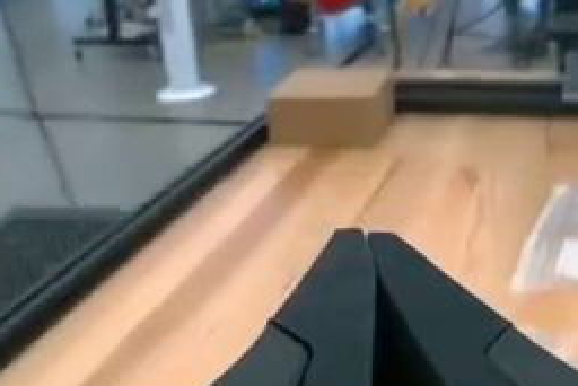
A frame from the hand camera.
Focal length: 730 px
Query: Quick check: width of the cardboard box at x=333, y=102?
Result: 12.4 cm.
